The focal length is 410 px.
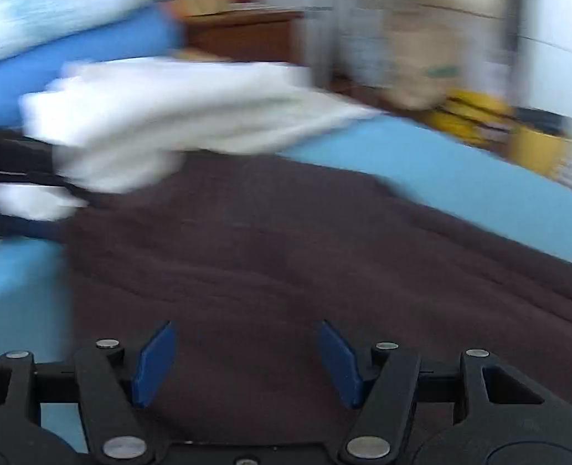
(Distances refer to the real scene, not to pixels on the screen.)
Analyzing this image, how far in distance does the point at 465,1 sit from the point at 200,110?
1634 mm

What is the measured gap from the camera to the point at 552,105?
1.41 meters

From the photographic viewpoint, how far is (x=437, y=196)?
49.2 cm

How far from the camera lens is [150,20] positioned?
27.06 inches

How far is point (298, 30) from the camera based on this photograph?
1317mm

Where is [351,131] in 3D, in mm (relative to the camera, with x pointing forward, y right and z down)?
(636, 105, -157)

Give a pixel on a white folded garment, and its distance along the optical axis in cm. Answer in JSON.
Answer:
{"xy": [168, 117], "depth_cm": 47.4}

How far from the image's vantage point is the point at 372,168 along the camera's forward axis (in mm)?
542

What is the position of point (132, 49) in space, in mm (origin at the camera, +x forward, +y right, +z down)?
(675, -275, -338)

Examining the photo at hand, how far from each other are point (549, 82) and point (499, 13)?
0.36 m

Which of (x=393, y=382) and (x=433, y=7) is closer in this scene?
(x=393, y=382)

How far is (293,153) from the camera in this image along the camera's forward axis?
56.5 centimetres

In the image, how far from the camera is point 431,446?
0.193 ft

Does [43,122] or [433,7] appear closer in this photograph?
[43,122]

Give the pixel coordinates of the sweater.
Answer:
[307, 250]

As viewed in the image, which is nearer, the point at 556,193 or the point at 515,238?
the point at 515,238

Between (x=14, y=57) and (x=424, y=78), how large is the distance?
1362 millimetres

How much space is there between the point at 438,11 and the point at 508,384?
199.0 cm

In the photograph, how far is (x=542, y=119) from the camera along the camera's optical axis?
4.064ft
